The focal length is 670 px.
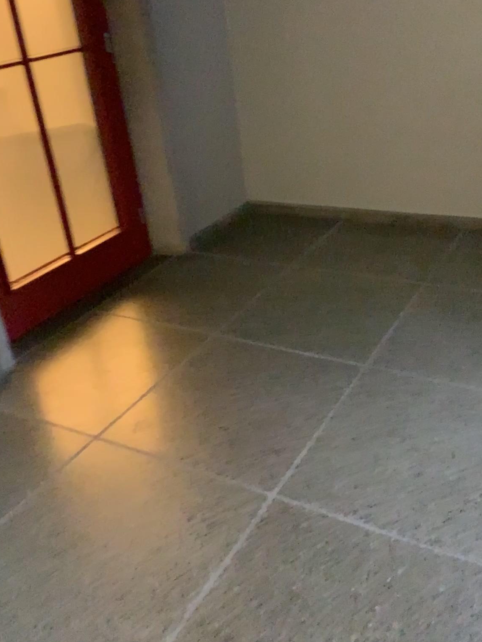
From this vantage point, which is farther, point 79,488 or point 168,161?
point 168,161

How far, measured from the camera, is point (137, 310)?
3.07 m

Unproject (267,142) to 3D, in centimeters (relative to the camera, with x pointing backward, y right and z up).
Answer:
(-385, 15, 104)

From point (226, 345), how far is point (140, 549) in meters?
1.04

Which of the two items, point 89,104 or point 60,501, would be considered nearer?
point 60,501

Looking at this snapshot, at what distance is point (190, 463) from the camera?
2.10 metres

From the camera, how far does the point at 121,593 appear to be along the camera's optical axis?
5.58ft

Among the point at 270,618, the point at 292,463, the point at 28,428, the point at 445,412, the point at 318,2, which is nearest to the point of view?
the point at 270,618

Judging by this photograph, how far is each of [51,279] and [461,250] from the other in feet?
6.46

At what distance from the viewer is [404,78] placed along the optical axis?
10.8ft

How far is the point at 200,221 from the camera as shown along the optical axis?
382 cm

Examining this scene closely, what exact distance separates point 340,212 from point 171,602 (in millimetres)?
2640

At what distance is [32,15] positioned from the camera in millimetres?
2729

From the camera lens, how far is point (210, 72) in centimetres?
368

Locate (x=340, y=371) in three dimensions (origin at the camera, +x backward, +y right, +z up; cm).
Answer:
(-246, 36, -18)

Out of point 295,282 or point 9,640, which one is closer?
point 9,640

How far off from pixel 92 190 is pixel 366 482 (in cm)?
203

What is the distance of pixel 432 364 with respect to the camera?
243cm

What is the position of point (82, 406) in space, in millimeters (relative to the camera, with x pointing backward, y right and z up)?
(-2436, -564, -303)

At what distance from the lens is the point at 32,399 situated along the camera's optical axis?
2.51m

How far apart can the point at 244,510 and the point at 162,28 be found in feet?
7.98

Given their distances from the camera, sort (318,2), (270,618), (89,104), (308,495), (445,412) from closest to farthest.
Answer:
(270,618), (308,495), (445,412), (89,104), (318,2)

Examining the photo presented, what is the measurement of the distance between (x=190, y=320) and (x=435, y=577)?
1.59m
